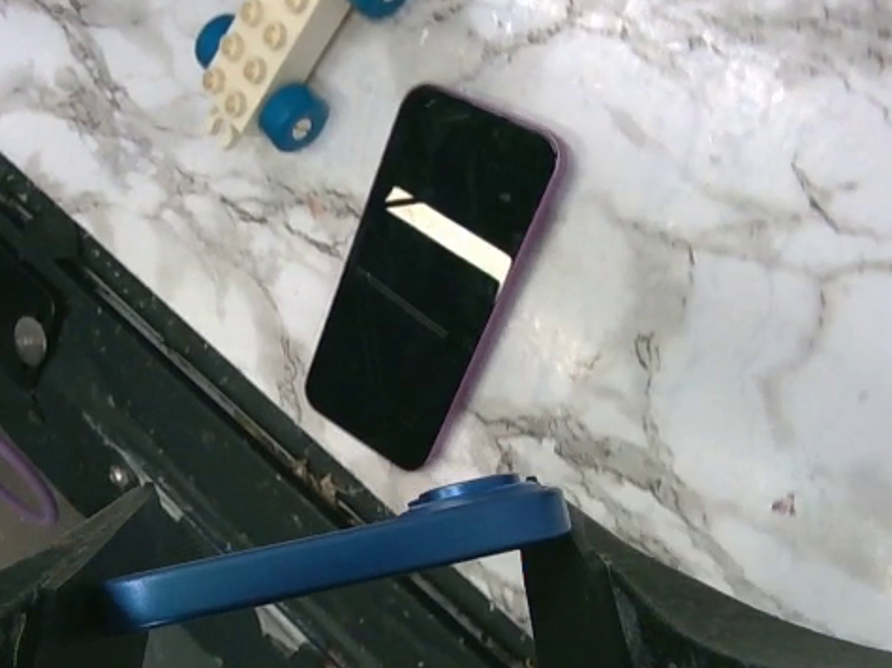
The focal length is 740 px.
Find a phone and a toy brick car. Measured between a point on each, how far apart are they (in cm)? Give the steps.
Phone: at (468, 175), depth: about 27.5 cm
Toy brick car: at (260, 53), depth: about 29.4 cm
Offset across the image: about 9.8 cm
Depth offset = 29.4 - 27.5 = 1.9 cm
Straight-line distance = sqrt(offset across the image^2 + depth offset^2) = sqrt(9.8^2 + 1.9^2) = 10.0 cm
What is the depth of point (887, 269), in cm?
22.0
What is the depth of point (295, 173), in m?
0.329
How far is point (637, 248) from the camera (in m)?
0.257
